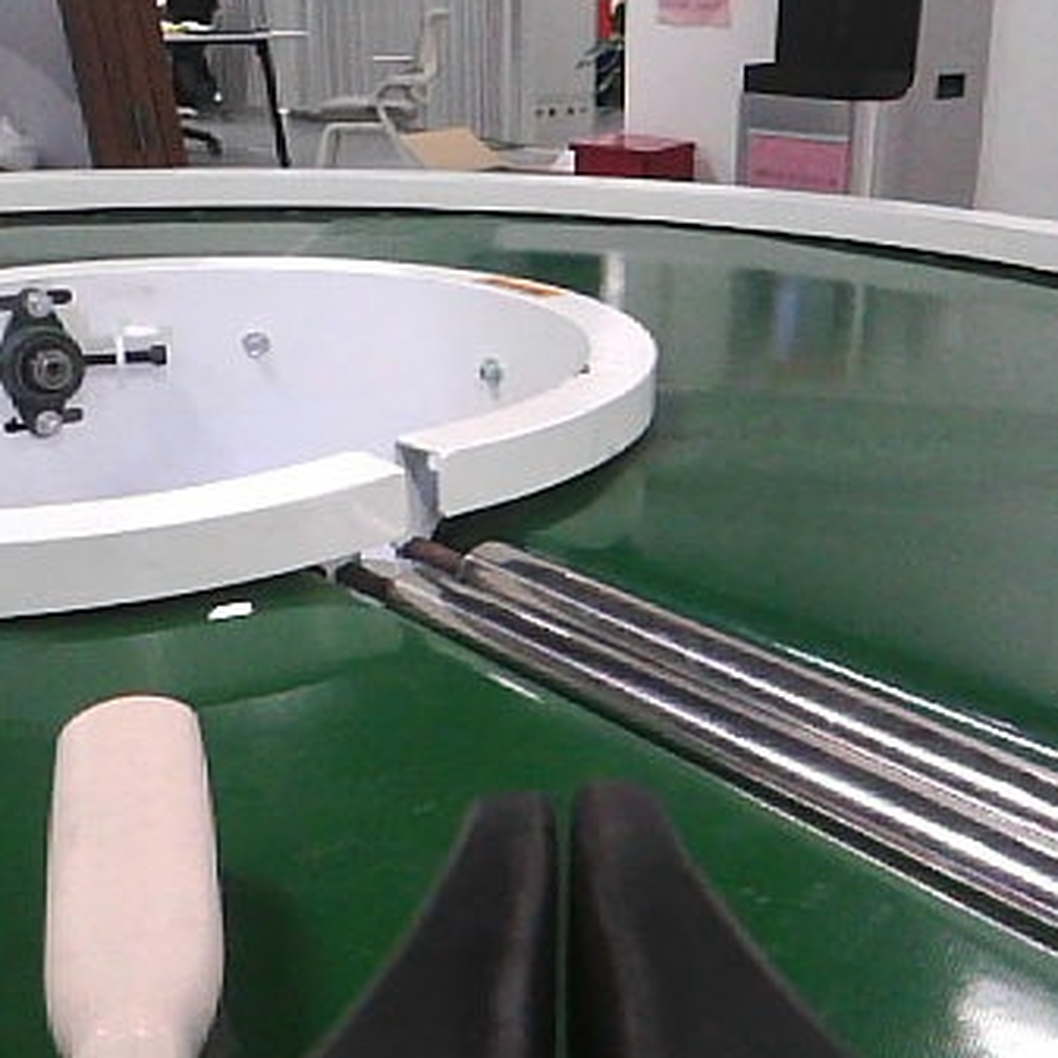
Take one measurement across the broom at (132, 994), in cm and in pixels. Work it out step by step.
Real size ≈ 3.6 cm
Endpoints: (44, 991), (220, 997)
Size in pixels = √((220 - 44)² + (997 - 991)²) = 176 px
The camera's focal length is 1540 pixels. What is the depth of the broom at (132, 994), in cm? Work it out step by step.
Distance from the camera = focal length × real size / size in pixels = 1540 × 3.6 / 176 = 31.5 cm
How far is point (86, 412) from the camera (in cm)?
114.2
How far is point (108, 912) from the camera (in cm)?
34.1
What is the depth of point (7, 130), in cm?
222.3
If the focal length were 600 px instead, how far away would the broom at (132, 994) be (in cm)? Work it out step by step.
Distance from the camera = focal length × real size / size in pixels = 600 × 3.6 / 176 = 12.3 cm
